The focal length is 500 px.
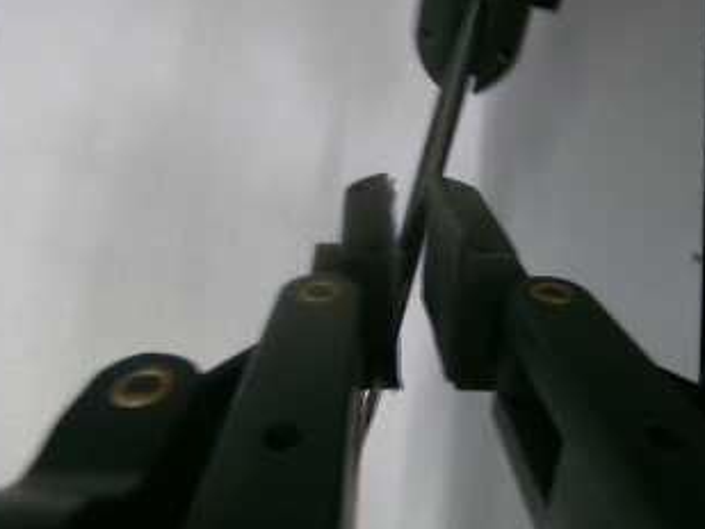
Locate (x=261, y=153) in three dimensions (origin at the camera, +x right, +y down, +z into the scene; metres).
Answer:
(-0.033, -0.041, 0.184)

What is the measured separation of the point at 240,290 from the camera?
0.577ft

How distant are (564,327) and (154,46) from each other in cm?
19.4

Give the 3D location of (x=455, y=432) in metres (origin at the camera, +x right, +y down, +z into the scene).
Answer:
(0.033, 0.054, 0.157)

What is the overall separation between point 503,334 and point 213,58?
164 millimetres

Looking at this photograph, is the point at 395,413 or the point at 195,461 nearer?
the point at 195,461

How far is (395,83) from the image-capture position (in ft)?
0.596

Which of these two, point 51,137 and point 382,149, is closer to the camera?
point 382,149

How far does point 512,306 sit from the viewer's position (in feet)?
0.254

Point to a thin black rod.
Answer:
(446, 121)

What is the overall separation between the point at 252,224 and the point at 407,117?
0.068m

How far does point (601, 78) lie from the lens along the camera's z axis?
17.1 cm

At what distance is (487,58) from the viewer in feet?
0.347

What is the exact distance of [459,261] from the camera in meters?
0.084

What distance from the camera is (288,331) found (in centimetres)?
7.2

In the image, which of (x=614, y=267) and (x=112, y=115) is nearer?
(x=614, y=267)

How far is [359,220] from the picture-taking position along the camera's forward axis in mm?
99

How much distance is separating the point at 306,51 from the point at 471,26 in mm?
102
